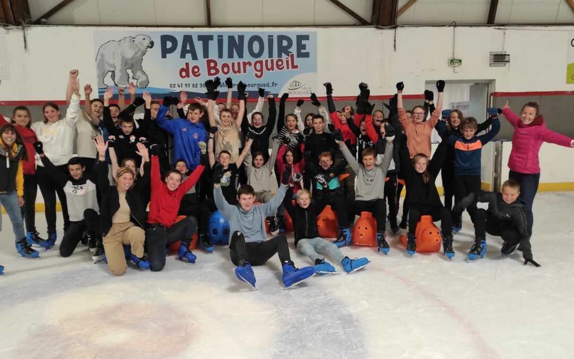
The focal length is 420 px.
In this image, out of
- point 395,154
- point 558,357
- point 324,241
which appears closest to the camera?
point 558,357

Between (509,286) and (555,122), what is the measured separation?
5288 millimetres

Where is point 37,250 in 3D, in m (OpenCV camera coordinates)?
(-2.37, 0.67, 4.01)

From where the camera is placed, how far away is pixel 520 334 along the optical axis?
2.31 metres

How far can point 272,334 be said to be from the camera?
2365 mm

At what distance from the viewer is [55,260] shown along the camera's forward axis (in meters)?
3.71

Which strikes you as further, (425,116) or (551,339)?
(425,116)

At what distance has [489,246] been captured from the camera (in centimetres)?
384

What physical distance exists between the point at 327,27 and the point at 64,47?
3833mm

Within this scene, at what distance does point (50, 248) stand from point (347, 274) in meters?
2.85

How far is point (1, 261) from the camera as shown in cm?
373

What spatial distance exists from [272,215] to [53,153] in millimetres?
2154

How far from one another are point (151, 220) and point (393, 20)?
493 cm

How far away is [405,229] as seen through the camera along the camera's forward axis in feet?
14.7

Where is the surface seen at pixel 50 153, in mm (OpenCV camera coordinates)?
(-2191, -237, 3912)

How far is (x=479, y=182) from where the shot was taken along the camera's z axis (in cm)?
400

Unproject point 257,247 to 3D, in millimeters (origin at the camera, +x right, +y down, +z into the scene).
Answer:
(-234, 539, 3342)

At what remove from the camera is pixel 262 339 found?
2316 millimetres

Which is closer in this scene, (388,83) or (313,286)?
(313,286)

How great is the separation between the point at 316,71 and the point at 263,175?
2787mm

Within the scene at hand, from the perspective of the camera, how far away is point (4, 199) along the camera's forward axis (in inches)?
140

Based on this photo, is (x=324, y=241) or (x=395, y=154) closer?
(x=324, y=241)

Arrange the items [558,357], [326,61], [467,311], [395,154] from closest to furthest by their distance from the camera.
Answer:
[558,357], [467,311], [395,154], [326,61]
